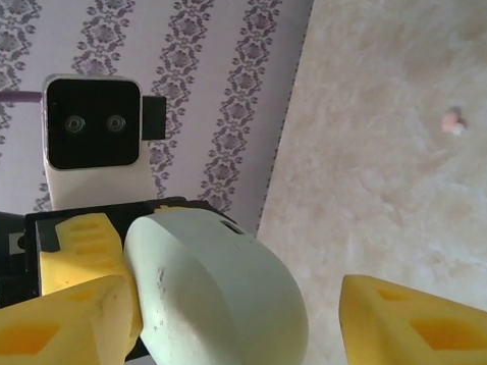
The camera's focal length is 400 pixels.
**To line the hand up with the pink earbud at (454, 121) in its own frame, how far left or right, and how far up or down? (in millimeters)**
You'd move 220 mm right and 80 mm down.

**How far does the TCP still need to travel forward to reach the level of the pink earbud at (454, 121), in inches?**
The pink earbud at (454, 121): 11.6 in.

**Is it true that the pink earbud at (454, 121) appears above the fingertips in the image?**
Yes.

